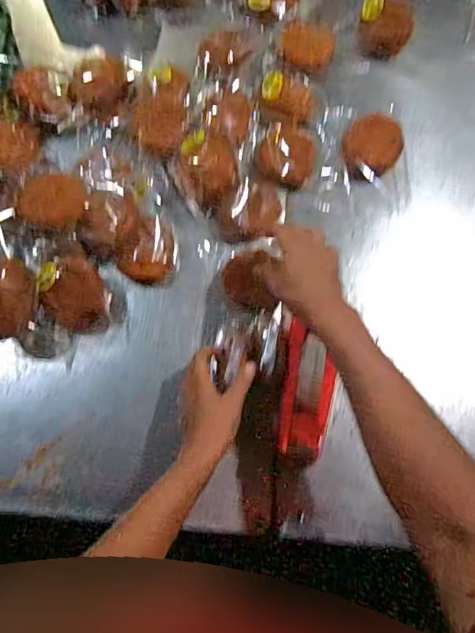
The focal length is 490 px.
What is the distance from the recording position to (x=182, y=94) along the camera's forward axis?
0.784m

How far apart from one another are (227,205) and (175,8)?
43.2cm

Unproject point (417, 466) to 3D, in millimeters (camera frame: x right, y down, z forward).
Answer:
(165, 136, 464)

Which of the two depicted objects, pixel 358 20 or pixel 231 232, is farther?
pixel 358 20

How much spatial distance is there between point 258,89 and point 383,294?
0.382 m

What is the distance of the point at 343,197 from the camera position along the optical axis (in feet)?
2.494

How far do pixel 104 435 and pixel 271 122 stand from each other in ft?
1.777

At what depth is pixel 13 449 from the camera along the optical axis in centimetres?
68.8

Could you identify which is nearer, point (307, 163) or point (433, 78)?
point (307, 163)

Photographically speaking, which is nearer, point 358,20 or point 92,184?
point 92,184

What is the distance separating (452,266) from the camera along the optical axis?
743mm

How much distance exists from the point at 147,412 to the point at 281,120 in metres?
0.498

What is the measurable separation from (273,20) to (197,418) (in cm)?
71.1

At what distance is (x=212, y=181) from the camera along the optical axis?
71.0cm

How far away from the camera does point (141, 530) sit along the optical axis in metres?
0.525

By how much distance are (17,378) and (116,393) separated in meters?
0.143

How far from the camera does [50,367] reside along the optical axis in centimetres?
70.2

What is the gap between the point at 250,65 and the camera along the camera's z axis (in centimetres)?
78.3

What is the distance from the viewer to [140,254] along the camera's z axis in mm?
714

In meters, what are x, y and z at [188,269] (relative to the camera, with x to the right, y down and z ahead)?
(-0.073, -0.072, 0.725)

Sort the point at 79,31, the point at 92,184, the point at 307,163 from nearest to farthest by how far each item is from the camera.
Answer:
the point at 92,184
the point at 307,163
the point at 79,31

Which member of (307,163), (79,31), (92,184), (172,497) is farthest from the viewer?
(79,31)

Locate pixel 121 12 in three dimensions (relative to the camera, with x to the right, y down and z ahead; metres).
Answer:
(-0.211, -0.554, 0.845)
